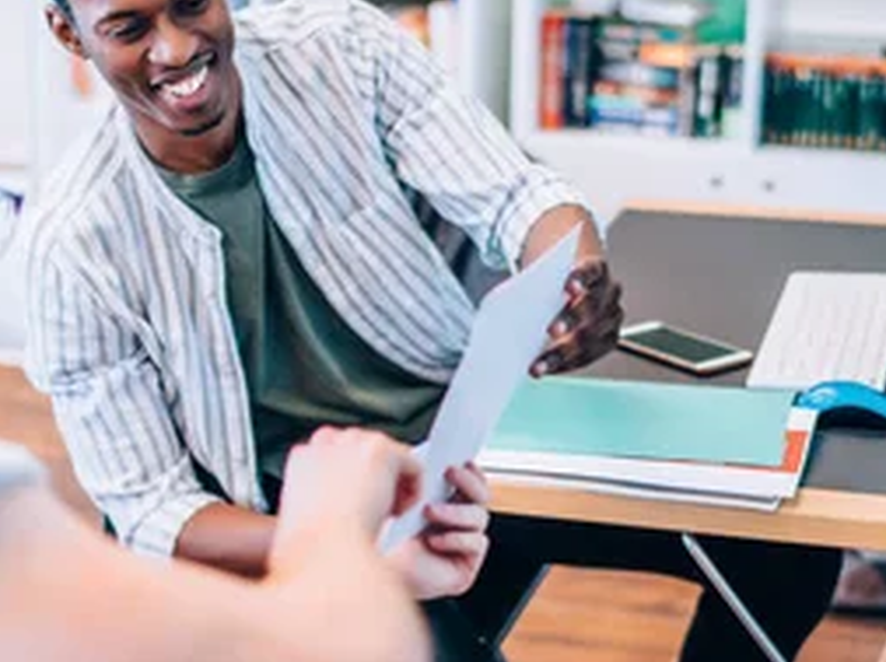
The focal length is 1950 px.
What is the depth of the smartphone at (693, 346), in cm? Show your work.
Opposite edges: (623, 327), (745, 368)
True size across the view: about 13.5 cm
Size in the image = sqrt((745 - 623)^2 + (368 - 327)^2) = 129 px
Depth = focal length * true size / size in the image = 1950 * 13.5 / 129 = 204.1 cm
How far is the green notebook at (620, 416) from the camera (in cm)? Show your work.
Opposite edges: (503, 415), (786, 428)
True size across the view: about 26.4 cm
Size in the image = sqrt((786 - 503)^2 + (428 - 415)^2) = 283 px
Depth = focal length * true size / size in the image = 1950 * 26.4 / 283 = 181.9 cm
